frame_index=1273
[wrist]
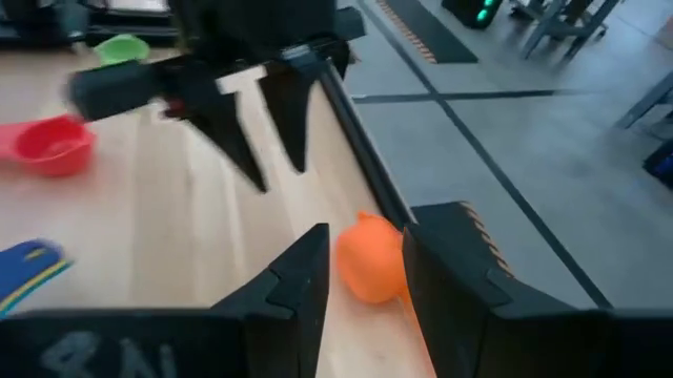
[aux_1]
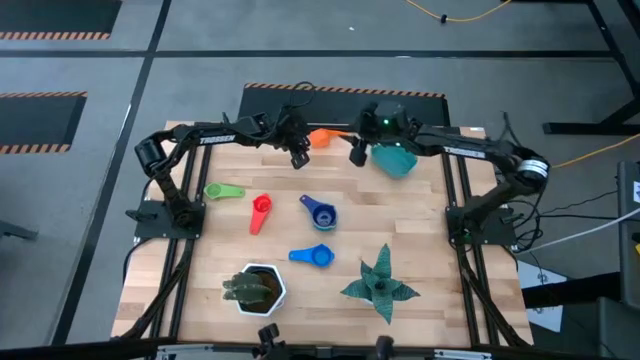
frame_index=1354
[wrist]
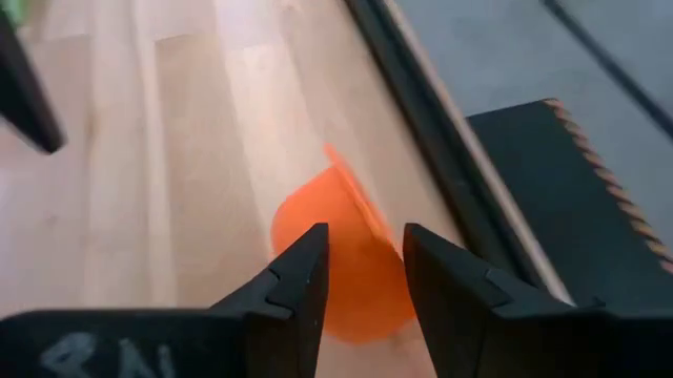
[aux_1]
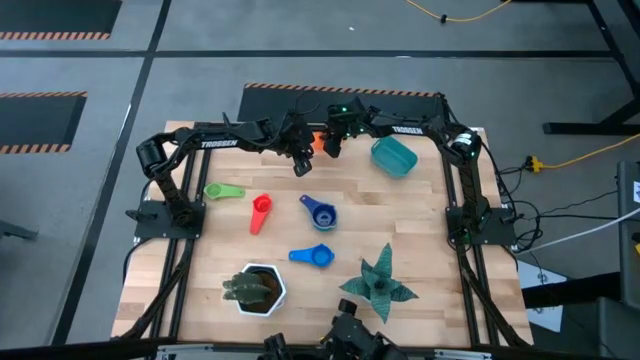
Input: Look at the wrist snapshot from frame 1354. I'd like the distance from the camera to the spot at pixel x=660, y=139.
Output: 1.138 m
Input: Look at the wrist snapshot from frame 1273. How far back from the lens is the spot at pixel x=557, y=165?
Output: 1.997 m
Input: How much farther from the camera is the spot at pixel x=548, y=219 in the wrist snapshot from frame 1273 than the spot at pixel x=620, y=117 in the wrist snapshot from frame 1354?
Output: 0.512 m
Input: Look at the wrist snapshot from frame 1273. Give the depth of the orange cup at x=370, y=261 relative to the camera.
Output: 0.270 m
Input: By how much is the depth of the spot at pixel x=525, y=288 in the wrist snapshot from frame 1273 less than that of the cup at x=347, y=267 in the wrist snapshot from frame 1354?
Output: 0.040 m
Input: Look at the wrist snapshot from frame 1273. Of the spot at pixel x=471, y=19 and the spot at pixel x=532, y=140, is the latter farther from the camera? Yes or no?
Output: No
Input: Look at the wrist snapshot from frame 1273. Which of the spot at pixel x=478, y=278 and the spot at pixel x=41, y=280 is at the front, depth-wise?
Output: The spot at pixel x=478, y=278
